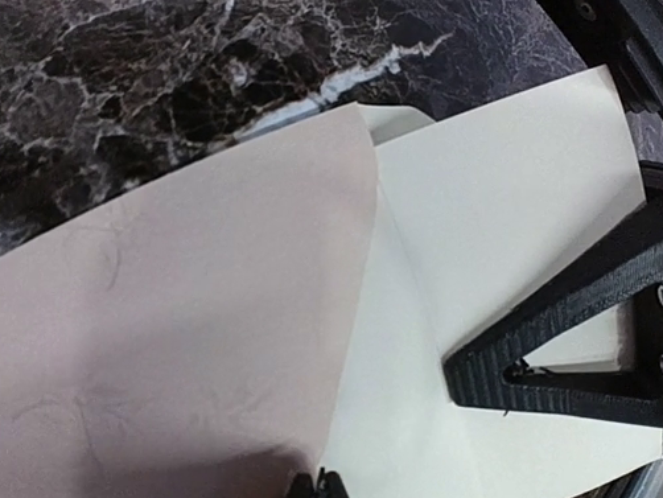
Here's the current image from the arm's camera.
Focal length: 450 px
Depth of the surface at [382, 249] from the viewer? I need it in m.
Around 0.110 metres.

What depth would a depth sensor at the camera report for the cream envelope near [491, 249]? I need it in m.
About 0.111 metres from the camera.

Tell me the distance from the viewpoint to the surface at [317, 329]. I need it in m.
0.098 metres, roughly.

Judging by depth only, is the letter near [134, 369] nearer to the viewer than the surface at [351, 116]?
yes

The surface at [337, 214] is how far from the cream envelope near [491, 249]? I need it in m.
They're about 0.041 metres apart.

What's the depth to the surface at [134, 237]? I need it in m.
Roughly 0.077 metres.

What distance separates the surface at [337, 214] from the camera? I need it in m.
Looks like 0.103 metres.

